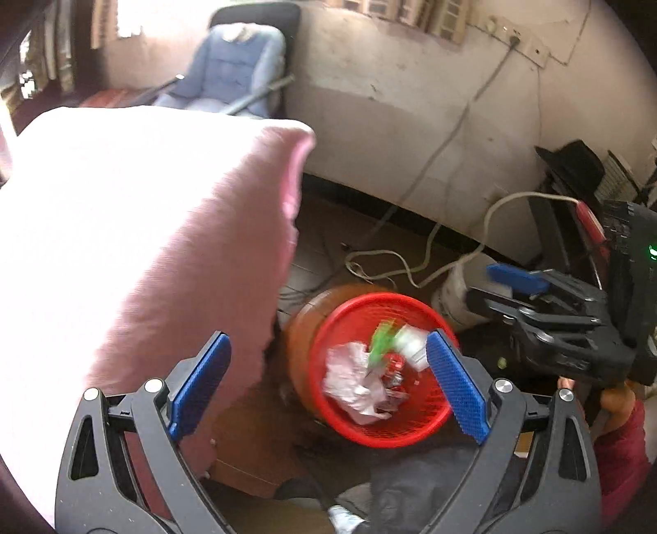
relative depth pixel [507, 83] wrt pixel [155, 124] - 319mm.
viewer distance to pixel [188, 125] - 163mm.
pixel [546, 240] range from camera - 552mm.
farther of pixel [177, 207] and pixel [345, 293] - Pixel [345, 293].
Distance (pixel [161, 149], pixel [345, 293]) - 460mm.
